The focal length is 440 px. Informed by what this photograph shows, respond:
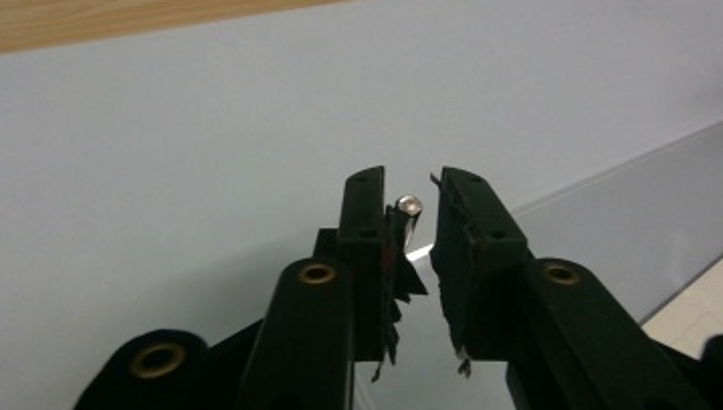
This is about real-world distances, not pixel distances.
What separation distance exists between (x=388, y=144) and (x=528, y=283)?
0.449 ft

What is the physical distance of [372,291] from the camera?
2.95 inches

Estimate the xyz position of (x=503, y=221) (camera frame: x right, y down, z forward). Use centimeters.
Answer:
(2.7, 0.3, 8.1)

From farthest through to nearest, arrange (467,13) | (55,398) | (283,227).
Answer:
(467,13) → (283,227) → (55,398)

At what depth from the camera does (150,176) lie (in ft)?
0.56

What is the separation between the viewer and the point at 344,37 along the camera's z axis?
0.792 ft

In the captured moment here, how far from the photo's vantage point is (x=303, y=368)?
2.07 inches

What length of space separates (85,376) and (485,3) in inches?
11.53

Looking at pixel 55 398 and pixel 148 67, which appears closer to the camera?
pixel 55 398

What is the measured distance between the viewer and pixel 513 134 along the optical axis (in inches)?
8.41

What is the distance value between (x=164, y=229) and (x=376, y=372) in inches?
3.55

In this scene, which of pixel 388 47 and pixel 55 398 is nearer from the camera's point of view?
pixel 55 398

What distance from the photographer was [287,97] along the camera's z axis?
8.15 inches

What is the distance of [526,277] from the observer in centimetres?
6.9

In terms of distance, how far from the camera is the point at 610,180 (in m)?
0.20

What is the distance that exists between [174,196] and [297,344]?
5.10 inches

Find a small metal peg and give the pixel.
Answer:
[408, 205]

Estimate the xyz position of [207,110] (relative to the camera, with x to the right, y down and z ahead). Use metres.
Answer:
(-0.069, -0.043, 0.195)
